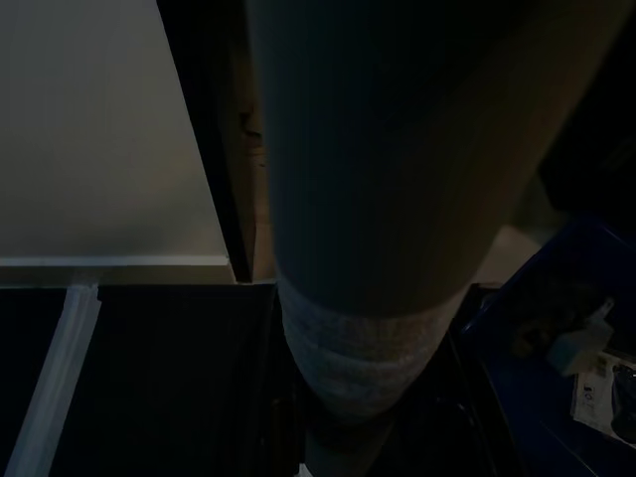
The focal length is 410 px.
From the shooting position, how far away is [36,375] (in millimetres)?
737

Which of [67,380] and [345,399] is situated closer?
[345,399]

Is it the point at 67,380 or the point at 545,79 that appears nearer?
the point at 545,79

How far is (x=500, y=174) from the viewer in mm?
47

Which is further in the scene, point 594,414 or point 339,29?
point 594,414

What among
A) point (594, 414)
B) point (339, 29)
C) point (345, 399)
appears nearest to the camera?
point (339, 29)

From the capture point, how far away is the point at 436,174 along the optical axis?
0.148 feet

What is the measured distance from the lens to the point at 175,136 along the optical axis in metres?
0.530

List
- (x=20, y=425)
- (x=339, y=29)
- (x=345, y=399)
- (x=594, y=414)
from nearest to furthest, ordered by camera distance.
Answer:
1. (x=339, y=29)
2. (x=345, y=399)
3. (x=594, y=414)
4. (x=20, y=425)

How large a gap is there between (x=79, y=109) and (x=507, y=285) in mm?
561

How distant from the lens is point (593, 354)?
1.580ft

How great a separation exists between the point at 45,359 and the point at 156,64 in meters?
0.620

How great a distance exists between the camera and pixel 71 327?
78.9 centimetres

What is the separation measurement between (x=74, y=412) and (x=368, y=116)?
34.15 inches

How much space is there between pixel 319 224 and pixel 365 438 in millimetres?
49

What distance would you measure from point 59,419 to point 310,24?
2.867 feet

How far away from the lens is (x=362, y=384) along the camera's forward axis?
6.3cm

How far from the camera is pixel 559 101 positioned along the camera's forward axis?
4.4cm

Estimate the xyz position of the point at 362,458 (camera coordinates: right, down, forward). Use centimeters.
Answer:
(0.9, 4.7, 8.5)

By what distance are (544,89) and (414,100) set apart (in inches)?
0.54

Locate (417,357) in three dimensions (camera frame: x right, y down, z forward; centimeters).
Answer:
(1.5, 1.8, 6.2)

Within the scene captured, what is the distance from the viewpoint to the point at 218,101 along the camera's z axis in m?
0.497

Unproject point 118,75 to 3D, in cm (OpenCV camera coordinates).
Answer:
(-22.7, -18.3, 45.0)
